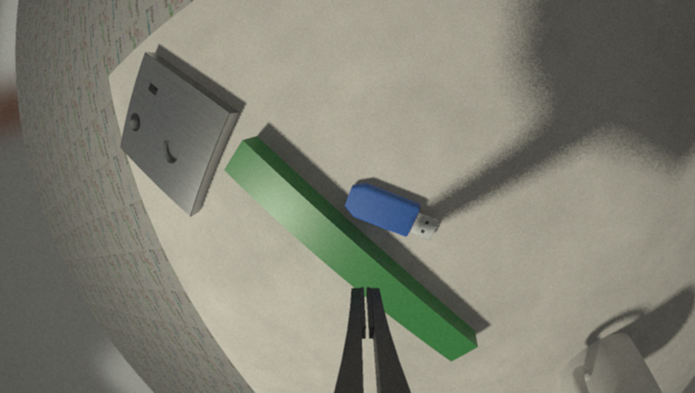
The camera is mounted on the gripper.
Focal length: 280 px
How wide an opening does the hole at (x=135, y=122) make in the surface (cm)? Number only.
1.4
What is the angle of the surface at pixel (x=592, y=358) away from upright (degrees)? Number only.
1
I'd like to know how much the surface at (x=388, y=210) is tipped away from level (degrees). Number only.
0
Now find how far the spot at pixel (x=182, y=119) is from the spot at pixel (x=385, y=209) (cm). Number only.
12.9
